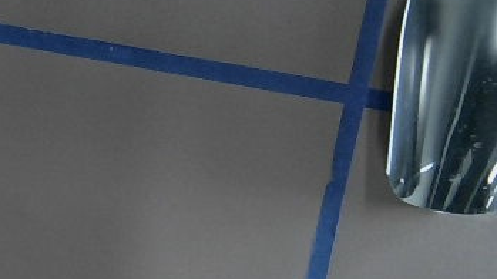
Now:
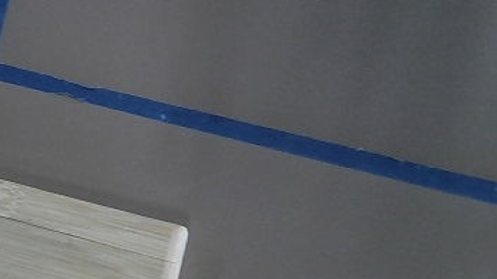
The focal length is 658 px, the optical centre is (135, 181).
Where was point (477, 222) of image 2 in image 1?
[97, 80]
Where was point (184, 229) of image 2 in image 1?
out of view
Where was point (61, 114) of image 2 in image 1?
out of view
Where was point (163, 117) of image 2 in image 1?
out of view
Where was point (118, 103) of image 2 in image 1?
out of view
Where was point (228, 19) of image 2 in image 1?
out of view
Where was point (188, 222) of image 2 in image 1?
out of view
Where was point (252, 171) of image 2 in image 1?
out of view
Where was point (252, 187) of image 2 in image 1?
out of view
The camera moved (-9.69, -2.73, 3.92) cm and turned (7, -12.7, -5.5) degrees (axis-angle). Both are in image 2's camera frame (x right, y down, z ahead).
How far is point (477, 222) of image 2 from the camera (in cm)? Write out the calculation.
Match in image 1: (97, 80)
Lens distortion: small
Corrected for the turn = (97, 80) rotated by (-7, 12.7, 5.5) degrees = (250, 164)
Parallax in x = 250 - 477 = -227 px
Pixels from centre = 250 - 135 = 115 px
Depth = (focal length * move right - pixels from centre * move ahead) / parallax = (658 * (-9.69) - 115 * 3.92) / (-227) = (-6376.02 - 450.8) / (-227) = -6826.82 / (-227) = 30.1 cm
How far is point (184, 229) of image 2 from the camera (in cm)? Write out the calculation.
Match in image 1: out of view, so can't triangulate
Depth by eye: about 33.1 cm
